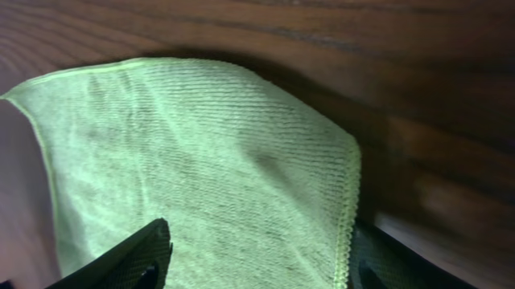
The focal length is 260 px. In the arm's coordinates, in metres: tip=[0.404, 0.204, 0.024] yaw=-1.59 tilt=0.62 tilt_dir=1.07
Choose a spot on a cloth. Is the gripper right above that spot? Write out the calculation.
Cloth: at (179, 143)
Going straight down, the gripper lands at: (290, 210)
Gap right in the picture ≈ -0.074 m
Gap up in the picture ≈ 0.025 m
Picture right, in the arm's axes = (cos(yaw), sin(yaw)) = (cos(-1.59), sin(-1.59)) = (-0.019, -1.000)
Picture up, in the arm's axes = (-sin(yaw), cos(yaw)) = (1.000, -0.019)
Move = gap right * picture right + gap up * picture up = -0.074 * (-0.019, -1.000) + 0.025 * (1.000, -0.019) = (0.026, 0.074) m
Target = tip + move = (0.404, 0.204) + (0.026, 0.074) = (0.430, 0.278) m
Length of the move = sqrt(0.026^2 + 0.074^2) = 0.078 m
Lined up (within 0.02 m)? 0.078 >= 0.02, so no
